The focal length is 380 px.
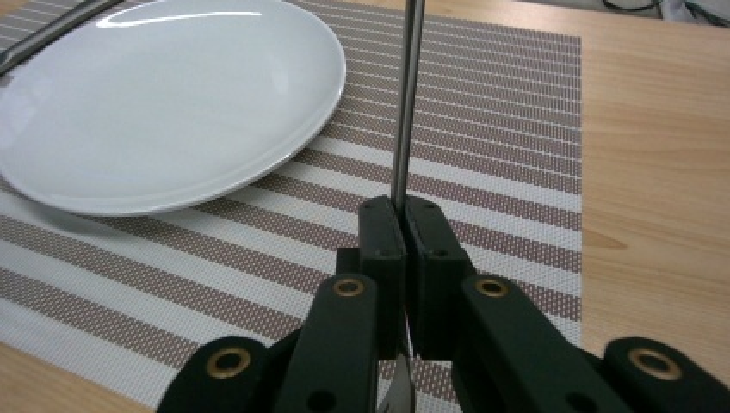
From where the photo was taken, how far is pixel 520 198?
7.41 inches

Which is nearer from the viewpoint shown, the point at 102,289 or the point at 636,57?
the point at 102,289

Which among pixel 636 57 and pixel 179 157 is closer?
pixel 179 157

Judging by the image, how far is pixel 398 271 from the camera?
0.256 ft

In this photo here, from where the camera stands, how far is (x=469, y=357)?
72 mm

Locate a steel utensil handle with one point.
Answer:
[408, 104]

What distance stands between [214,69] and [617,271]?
0.26 meters

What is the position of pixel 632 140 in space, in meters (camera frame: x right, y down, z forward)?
(0.152, -0.037, 0.210)

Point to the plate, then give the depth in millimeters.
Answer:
[162, 104], 231 millimeters

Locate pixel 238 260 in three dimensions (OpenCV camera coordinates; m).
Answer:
(-0.058, 0.025, 0.172)

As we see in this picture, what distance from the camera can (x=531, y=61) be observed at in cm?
25.3

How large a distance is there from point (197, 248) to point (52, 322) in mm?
64

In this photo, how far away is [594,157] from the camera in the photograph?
20.3 cm

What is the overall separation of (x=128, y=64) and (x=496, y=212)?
0.26m

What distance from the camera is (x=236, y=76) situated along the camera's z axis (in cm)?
24.5

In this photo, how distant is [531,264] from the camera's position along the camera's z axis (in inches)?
6.60

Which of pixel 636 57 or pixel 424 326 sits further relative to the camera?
pixel 636 57

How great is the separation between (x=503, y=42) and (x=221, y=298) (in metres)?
0.25

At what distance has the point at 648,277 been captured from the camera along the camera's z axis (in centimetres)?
16.3
